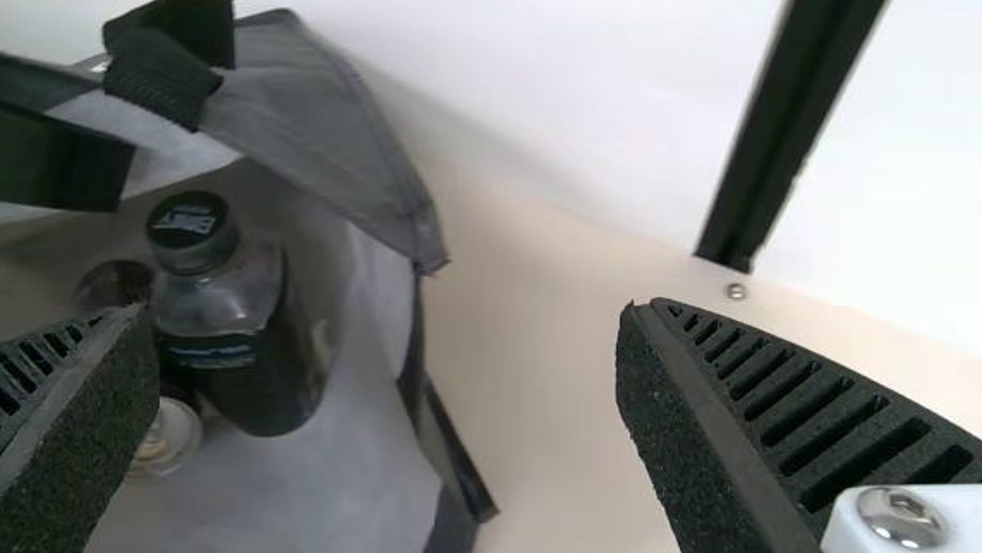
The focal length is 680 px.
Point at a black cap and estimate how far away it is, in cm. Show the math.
Pixel: (191, 227)
Edges: (154, 250), (229, 215)
Size in the image = sqrt((229 - 154)**2 + (250 - 215)**2) = 83 px
Actual size ~ 3.5 cm
Depth = focal length * actual size / size in the image = 680 * 3.5 / 83 = 28.7 cm
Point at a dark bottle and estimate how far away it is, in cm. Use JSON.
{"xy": [230, 322], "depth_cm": 31.7}
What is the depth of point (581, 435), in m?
0.405
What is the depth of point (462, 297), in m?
0.473
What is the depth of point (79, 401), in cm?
8.8
